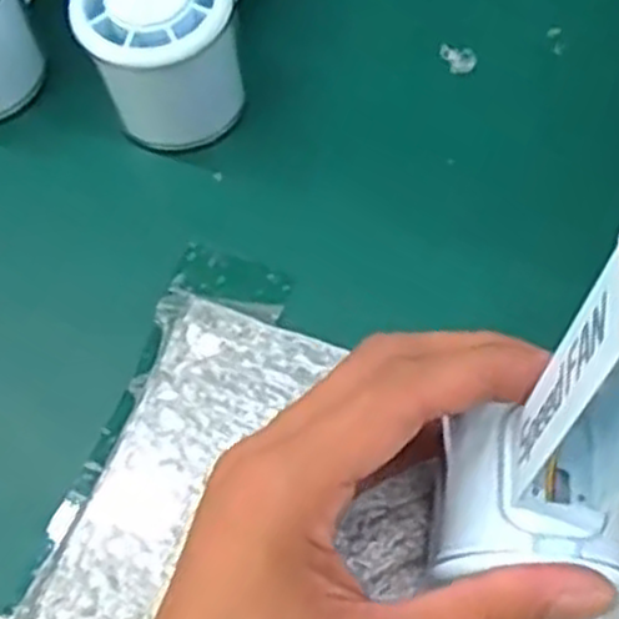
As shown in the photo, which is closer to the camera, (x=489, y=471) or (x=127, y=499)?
(x=489, y=471)

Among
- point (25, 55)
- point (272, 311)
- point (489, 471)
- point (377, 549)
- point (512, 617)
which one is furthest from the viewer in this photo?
point (25, 55)

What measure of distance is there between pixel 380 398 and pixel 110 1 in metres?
0.19

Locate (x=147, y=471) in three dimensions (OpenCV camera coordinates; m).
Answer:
(-0.055, 0.055, 0.329)

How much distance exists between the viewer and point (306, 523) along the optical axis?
240 mm

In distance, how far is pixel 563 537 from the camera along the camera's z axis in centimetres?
25.3

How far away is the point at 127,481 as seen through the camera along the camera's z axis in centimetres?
32.9

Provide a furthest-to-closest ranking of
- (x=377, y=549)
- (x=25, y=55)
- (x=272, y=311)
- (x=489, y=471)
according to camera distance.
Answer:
(x=25, y=55), (x=272, y=311), (x=377, y=549), (x=489, y=471)

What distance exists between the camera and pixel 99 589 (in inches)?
12.39

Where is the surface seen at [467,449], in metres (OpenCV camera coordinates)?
(0.047, 0.042, 0.282)

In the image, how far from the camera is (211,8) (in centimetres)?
35.0

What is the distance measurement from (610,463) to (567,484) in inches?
0.54

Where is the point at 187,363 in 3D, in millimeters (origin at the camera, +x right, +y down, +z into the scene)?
(-43, 20, 346)

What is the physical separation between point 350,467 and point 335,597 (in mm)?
34

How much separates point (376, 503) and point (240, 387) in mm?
63

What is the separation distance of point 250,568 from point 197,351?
12.3 cm

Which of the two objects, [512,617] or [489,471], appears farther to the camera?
[489,471]

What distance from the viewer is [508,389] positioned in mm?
255

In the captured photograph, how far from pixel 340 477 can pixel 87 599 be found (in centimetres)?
11.8

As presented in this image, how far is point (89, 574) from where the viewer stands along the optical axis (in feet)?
1.04

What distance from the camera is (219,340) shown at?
0.35 meters

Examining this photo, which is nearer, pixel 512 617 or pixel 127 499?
pixel 512 617

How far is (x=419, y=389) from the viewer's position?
9.75 inches
